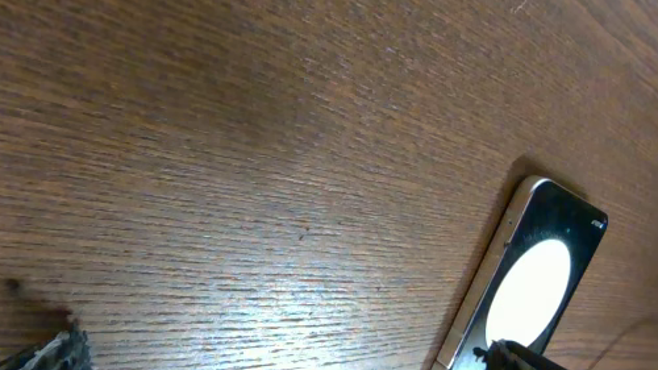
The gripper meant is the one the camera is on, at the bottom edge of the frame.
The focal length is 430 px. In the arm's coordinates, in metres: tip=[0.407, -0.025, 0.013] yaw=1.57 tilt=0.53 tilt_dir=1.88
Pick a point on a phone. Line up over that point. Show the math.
Phone: at (552, 227)
Going straight down, the gripper lands at: (243, 307)
Gap right in the image ≈ 0.129 m
Gap up in the image ≈ 0.004 m
Image right, in the arm's axes = (cos(yaw), sin(yaw)) = (cos(1.57), sin(1.57)) = (0.001, 1.000)
Image up, in the arm's axes = (-sin(yaw), cos(yaw)) = (-1.000, 0.001)
Move = gap right * image right + gap up * image up = 0.129 * (0.001, 1.000) + 0.004 * (-1.000, 0.001) = (-0.004, 0.129) m
New position = tip + move = (0.407, -0.025) + (-0.004, 0.129) = (0.403, 0.104) m
Length of the move = sqrt((-0.004)^2 + 0.129^2) = 0.129 m
Lined up to begin with (within 0.02 m)? 0.129 >= 0.02, so no
